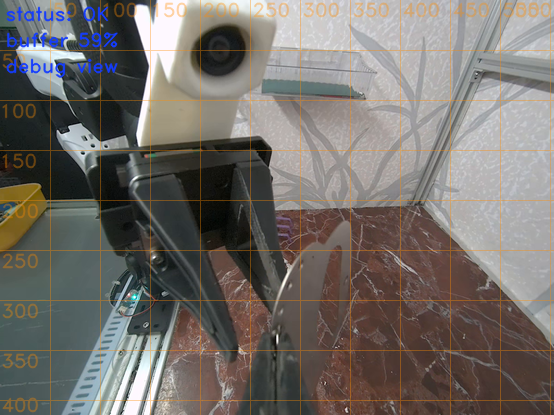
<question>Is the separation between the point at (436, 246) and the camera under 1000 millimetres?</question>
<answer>Yes.</answer>
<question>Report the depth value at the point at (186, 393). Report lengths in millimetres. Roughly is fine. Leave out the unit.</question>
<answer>362</answer>
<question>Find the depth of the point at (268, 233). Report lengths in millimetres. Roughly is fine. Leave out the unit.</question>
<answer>118</answer>
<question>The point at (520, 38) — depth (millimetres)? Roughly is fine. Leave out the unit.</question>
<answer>525</answer>
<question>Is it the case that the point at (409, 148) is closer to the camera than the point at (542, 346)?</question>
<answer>No.</answer>
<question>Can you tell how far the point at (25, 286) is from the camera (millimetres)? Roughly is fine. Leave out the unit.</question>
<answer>494</answer>
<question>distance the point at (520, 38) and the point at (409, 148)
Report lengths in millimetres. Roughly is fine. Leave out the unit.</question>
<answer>300</answer>
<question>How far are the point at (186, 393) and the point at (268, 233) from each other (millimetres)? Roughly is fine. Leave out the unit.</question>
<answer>383</answer>
